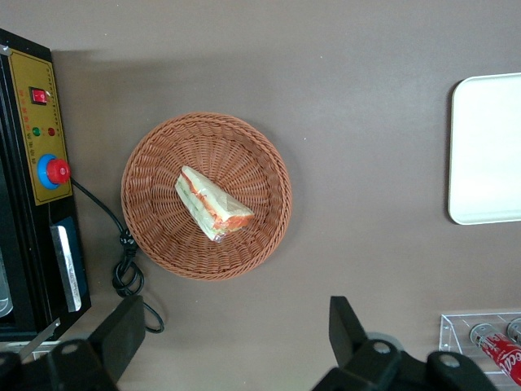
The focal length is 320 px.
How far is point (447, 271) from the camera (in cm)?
61.8
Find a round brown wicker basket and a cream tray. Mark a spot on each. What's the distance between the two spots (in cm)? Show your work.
Round brown wicker basket: pixel (163, 243), depth ≈ 57.9 cm
Cream tray: pixel (488, 147), depth ≈ 56.8 cm
Offset across the image ≈ 61.8 cm
Depth offset = 57.9 - 56.8 = 1.1 cm
Total distance = sqrt(offset across the image^2 + depth offset^2) = sqrt(61.8^2 + 1.1^2) = 61.8 cm
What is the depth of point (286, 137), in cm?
57.1
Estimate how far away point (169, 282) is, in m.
0.628
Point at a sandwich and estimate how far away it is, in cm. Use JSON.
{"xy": [213, 204], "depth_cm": 48.6}
